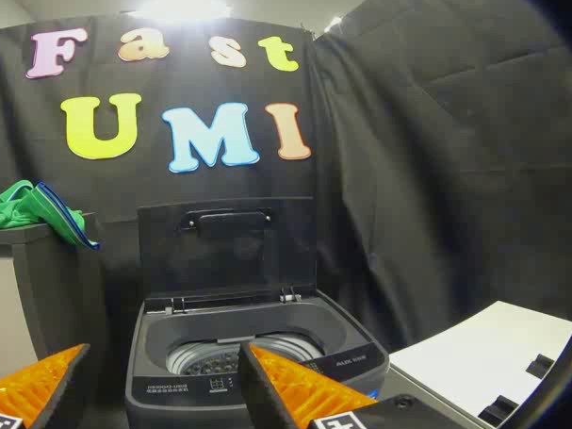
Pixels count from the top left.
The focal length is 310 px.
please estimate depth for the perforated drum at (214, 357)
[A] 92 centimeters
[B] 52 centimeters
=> B
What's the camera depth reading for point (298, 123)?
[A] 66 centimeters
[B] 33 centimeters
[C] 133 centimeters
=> C
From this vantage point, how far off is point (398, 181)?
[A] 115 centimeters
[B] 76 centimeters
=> A
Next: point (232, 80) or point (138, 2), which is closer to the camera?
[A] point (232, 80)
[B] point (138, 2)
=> A
